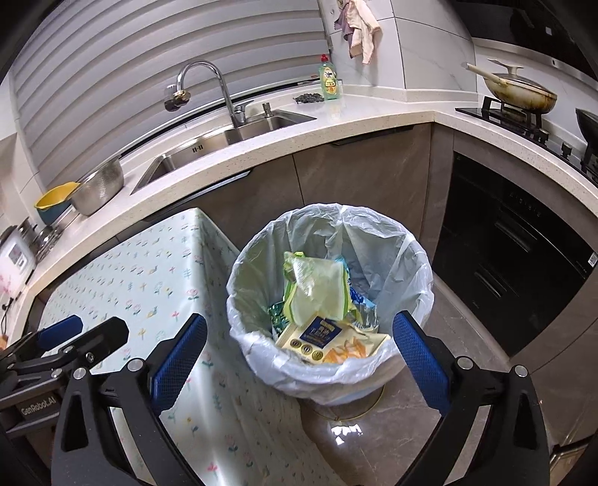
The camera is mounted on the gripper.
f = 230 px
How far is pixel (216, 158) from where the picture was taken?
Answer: About 49.5 cm
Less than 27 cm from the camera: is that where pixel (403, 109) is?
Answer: No
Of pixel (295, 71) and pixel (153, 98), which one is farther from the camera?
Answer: Pixel (295, 71)
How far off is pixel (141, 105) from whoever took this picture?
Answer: About 69.5 cm
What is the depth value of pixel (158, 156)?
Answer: About 81.9 cm
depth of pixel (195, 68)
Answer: About 69.9 cm
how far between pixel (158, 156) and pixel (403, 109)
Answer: About 97.6 cm
